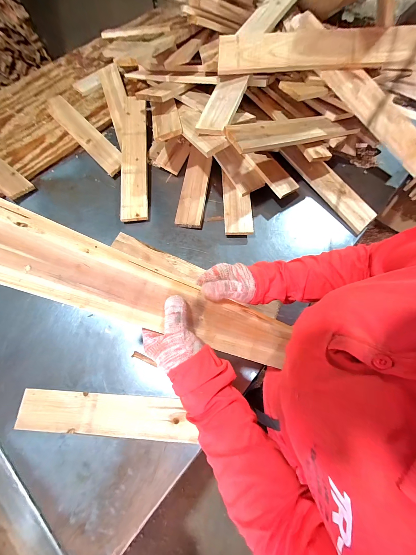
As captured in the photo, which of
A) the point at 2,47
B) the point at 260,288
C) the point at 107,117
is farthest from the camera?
the point at 2,47

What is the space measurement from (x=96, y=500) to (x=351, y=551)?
0.518 meters

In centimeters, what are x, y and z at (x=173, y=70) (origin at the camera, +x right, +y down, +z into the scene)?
(-11.0, -66.5, 72.6)

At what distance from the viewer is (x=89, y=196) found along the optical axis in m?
0.743

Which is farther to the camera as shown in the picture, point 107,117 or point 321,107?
point 107,117

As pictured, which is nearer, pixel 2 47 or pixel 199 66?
pixel 199 66

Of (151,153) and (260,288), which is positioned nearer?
(260,288)

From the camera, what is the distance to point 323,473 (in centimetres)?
17.0

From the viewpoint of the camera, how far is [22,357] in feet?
1.855

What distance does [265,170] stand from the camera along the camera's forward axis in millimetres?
668

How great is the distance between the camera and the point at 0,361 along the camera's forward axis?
0.557 metres

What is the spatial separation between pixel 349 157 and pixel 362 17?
0.755 m

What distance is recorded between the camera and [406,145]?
0.574 m

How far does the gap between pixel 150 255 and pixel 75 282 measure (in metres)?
0.386

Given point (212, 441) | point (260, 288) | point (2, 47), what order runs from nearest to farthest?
point (212, 441)
point (260, 288)
point (2, 47)

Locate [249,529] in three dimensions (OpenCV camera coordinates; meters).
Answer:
(0.045, 0.270, 0.242)

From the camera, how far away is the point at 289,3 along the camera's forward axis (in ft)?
2.079

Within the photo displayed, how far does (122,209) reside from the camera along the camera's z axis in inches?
26.63

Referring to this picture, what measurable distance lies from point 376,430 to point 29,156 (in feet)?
3.623

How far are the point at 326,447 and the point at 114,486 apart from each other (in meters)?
0.496

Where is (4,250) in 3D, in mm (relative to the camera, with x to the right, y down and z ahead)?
(-200, -26, 222)

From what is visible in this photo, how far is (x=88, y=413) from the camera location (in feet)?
1.607

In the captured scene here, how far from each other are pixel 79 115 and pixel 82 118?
2.7cm
